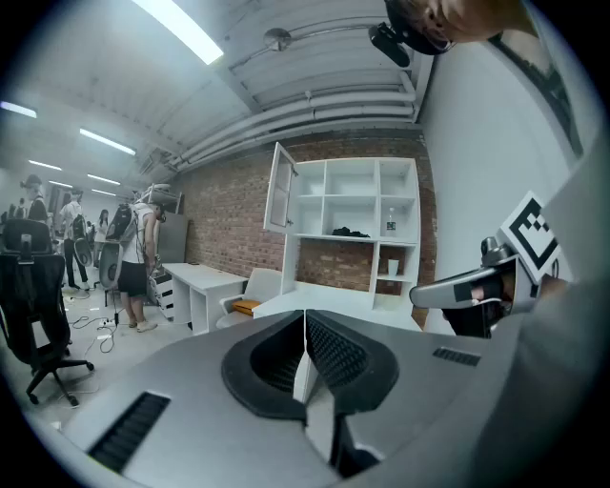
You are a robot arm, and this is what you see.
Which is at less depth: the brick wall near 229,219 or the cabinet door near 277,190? The cabinet door
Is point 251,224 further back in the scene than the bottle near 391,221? Yes
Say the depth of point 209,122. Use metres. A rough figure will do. 1.60 metres
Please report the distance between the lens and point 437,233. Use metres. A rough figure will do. 1.04 metres
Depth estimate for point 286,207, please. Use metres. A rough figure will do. 1.11 metres
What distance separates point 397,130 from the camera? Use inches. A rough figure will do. 48 inches
